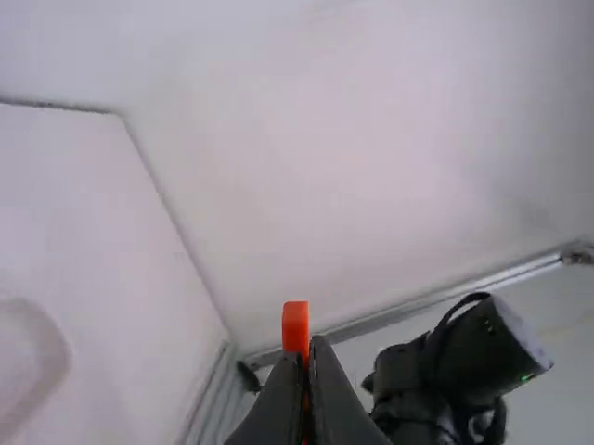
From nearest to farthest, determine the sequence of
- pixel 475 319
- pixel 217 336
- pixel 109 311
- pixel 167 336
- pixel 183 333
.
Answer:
pixel 475 319
pixel 109 311
pixel 167 336
pixel 183 333
pixel 217 336

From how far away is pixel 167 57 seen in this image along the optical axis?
2.455 ft

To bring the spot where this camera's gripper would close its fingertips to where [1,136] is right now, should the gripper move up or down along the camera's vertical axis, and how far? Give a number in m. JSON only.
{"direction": "up", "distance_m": 0.175}

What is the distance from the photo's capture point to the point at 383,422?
0.796ft

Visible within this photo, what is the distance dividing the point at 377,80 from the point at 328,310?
0.63 meters

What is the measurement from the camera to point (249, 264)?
101.9 cm

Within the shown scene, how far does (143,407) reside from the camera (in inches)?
25.07

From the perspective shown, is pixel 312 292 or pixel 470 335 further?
pixel 312 292

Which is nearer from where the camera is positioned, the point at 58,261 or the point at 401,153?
the point at 58,261

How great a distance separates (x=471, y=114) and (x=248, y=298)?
30.17 inches

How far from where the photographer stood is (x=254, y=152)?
94.2cm

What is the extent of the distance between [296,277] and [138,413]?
511mm

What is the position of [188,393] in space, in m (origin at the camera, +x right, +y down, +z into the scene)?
(-0.252, 0.363, 0.779)

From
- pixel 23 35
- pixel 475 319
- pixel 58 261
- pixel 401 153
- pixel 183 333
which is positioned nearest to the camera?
pixel 475 319

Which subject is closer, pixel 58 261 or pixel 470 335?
pixel 470 335

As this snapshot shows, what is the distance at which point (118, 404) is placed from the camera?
58.6 centimetres

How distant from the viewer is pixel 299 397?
0.216ft

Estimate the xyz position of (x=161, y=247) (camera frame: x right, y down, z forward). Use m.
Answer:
(-0.356, 0.054, 0.894)

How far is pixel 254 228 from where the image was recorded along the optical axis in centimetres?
99.3

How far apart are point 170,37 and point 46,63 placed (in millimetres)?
211

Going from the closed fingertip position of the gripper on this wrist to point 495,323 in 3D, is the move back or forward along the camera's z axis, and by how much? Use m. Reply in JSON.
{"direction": "forward", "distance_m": 0.136}

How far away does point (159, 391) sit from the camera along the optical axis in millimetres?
692

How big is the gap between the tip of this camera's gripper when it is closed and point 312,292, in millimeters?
946

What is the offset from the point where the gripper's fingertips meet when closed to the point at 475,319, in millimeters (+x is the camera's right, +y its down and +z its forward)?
(113, 28, 145)

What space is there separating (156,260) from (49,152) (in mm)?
317

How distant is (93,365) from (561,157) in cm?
110.9

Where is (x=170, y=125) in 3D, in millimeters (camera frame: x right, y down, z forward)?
(-350, -261, 938)
